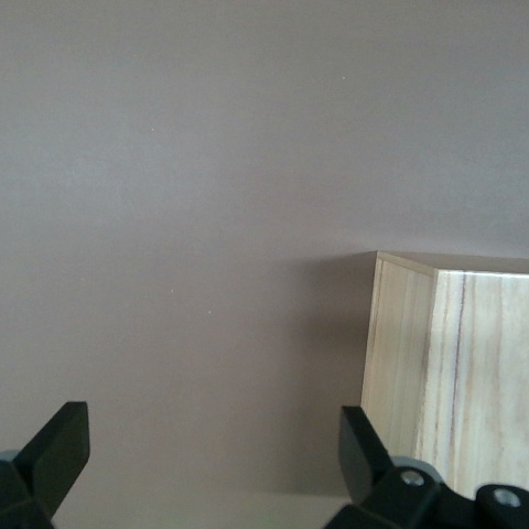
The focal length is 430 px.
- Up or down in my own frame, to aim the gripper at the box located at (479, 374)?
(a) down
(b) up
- (a)
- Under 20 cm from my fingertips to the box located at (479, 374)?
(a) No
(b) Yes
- (a)
